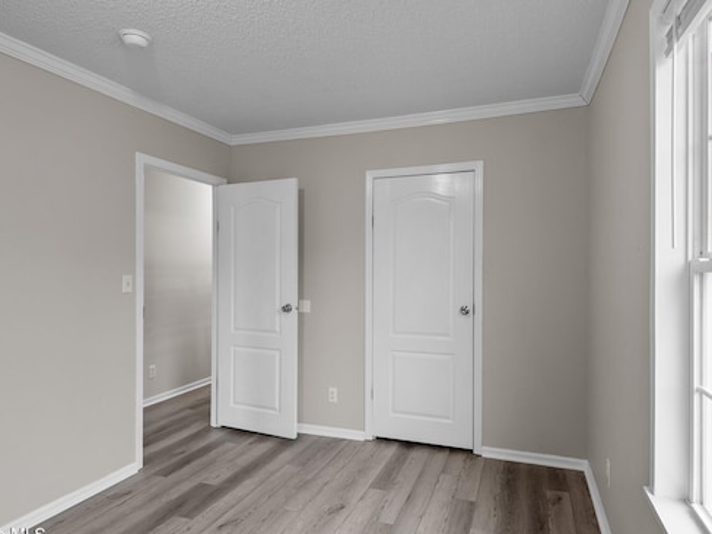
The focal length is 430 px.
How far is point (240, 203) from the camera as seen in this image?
363cm

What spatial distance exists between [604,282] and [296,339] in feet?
7.28

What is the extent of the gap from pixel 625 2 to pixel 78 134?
2.89 metres

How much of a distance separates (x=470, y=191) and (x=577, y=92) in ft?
3.06

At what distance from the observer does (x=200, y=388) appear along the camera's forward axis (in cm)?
485

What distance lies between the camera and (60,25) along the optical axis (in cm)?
209

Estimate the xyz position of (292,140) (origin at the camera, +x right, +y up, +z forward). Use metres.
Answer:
(-0.53, 1.08, 3.67)

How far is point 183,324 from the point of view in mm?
4712

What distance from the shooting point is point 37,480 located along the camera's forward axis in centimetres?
242

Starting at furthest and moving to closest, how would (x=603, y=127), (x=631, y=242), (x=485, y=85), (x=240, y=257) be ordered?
(x=240, y=257) > (x=485, y=85) > (x=603, y=127) > (x=631, y=242)

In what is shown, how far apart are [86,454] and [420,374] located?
2188 mm

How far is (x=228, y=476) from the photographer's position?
9.46 ft

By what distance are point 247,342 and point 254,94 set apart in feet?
6.35

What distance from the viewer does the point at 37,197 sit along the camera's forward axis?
7.84ft

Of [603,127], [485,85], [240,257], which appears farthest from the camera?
[240,257]

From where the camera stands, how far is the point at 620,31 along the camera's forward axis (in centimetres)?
179

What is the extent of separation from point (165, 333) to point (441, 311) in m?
2.88

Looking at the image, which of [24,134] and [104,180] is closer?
[24,134]

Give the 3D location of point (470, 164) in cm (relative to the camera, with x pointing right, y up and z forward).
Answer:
(84, 76, 309)

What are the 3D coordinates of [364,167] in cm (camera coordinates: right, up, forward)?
(7, 80, 342)

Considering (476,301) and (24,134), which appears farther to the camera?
(476,301)

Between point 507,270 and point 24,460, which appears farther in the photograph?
point 507,270

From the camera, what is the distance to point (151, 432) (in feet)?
11.9
